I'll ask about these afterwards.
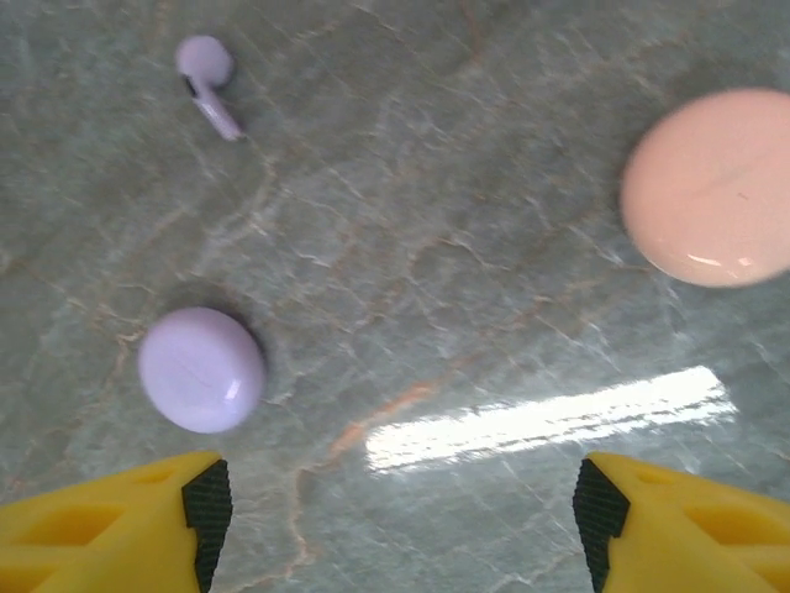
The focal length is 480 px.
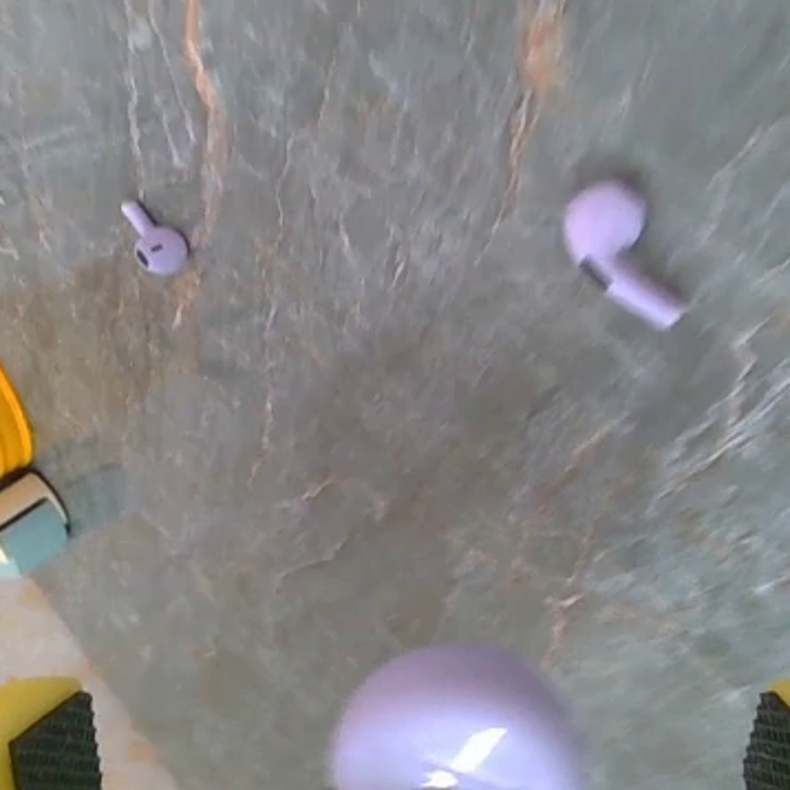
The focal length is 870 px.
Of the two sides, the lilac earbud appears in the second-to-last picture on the left.
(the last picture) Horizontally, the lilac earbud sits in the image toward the right.
